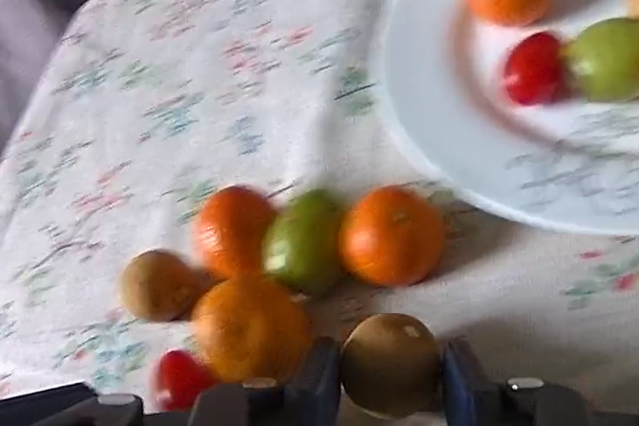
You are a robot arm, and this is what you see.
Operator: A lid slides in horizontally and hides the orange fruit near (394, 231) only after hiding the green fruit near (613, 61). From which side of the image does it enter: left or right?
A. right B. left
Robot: A. right
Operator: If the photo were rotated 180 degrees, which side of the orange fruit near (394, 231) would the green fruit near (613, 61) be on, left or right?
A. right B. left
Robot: B. left
